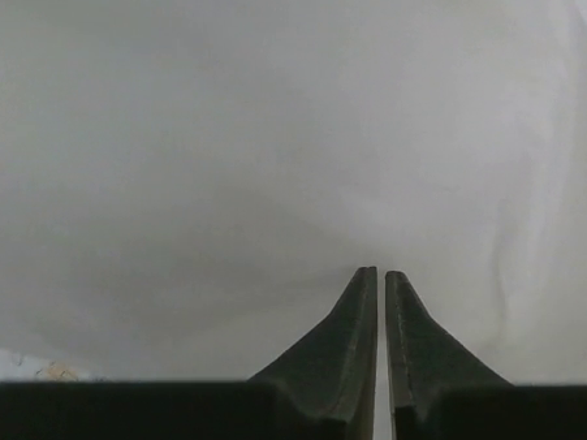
How far back from the lens is the surface at (x=194, y=333)?
a) 219 mm
b) 63 mm
c) 411 mm
d) 117 mm
a
How far back from the lens is the surface at (x=73, y=271)?
a) 218 mm
b) 316 mm
a
How far back from the lens is the surface at (x=202, y=350)?
a) 222 mm
b) 118 mm
a
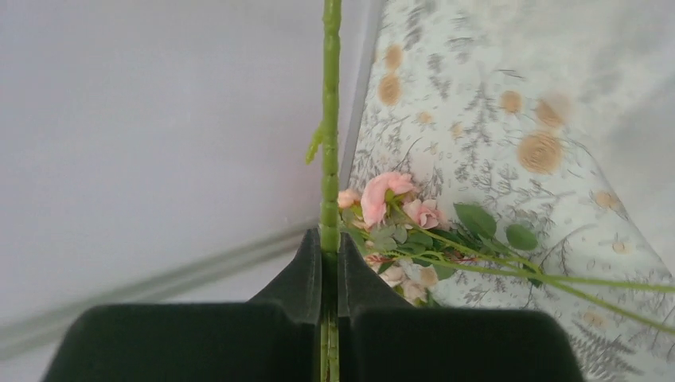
How far back from the lens is the surface at (x=259, y=161)?
a) 481 mm
b) 230 mm
a
How far back from the lens is the surface at (x=509, y=50)?
a) 619 mm
b) 318 mm
b
How far back from the lens is the surface at (x=253, y=81)?
a) 581 mm
b) 414 mm
c) 815 mm
b
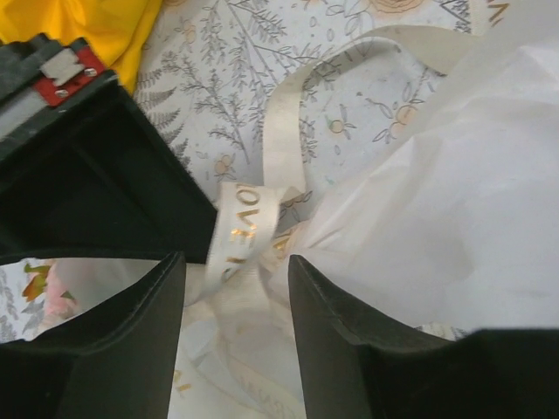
How far back from the lens is the surface at (x=358, y=190)?
a) 273 mm
b) 409 mm
c) 182 mm
d) 122 mm
c
How far back from the lens is the surface at (x=93, y=45)?
a) 300 mm
b) 74 mm
c) 149 mm
a
How far back from the lens is the surface at (x=251, y=371)?
a) 110 mm
b) 183 mm
b
